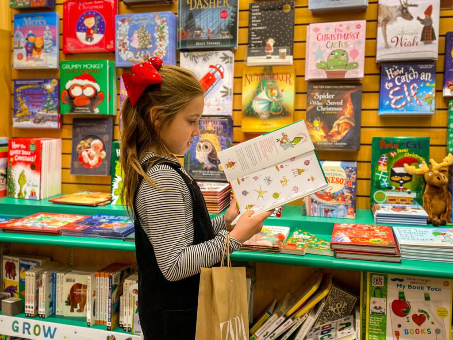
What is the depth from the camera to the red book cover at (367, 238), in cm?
189.6
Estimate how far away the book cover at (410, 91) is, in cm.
229.5
